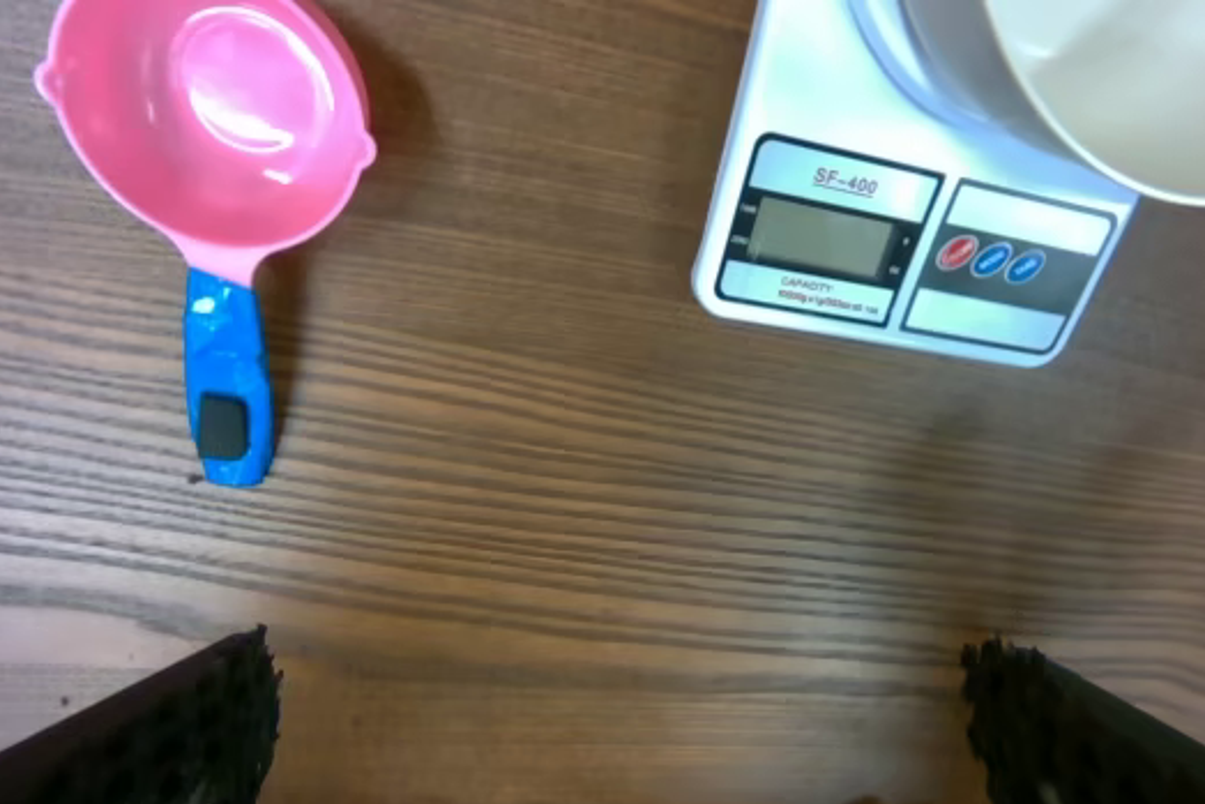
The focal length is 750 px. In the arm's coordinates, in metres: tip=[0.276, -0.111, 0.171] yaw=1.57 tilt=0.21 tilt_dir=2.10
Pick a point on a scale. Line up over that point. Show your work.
Scale: at (911, 233)
Where the gripper would land: (542, 335)
Gap right in the picture ~ 0.126 m
Gap up in the picture ~ 0.037 m
Picture right, in the arm's axes = (cos(yaw), sin(yaw)) = (cos(1.57), sin(1.57)) = (0.001, 1.000)
Picture up, in the arm's axes = (-sin(yaw), cos(yaw)) = (-1.000, 0.001)
Move = gap right * picture right + gap up * picture up = 0.126 * (0.001, 1.000) + 0.037 * (-1.000, 0.001) = (-0.037, 0.126) m
New position = tip + move = (0.276, -0.111) + (-0.037, 0.126) = (0.239, 0.015) m
Length of the move = sqrt((-0.037)**2 + 0.126**2) = 0.131 m
Already lined up (within 0.02 m)? 0.131 >= 0.02, so no
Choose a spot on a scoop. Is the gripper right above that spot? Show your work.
Scoop: at (206, 93)
Where the gripper would land: (542, 335)
Gap right in the picture ~ -0.095 m
Gap up in the picture ~ 0.077 m
Picture right, in the arm's axes = (cos(yaw), sin(yaw)) = (cos(1.57), sin(1.57)) = (0.001, 1.000)
Picture up, in the arm's axes = (-sin(yaw), cos(yaw)) = (-1.000, 0.001)
Move = gap right * picture right + gap up * picture up = -0.095 * (0.001, 1.000) + 0.077 * (-1.000, 0.001) = (-0.077, -0.095) m
New position = tip + move = (0.276, -0.111) + (-0.077, -0.095) = (0.199, -0.206) m
Length of the move = sqrt((-0.077)**2 + (-0.095)**2) = 0.122 m
Lined up (within 0.02 m)? 0.122 >= 0.02, so no
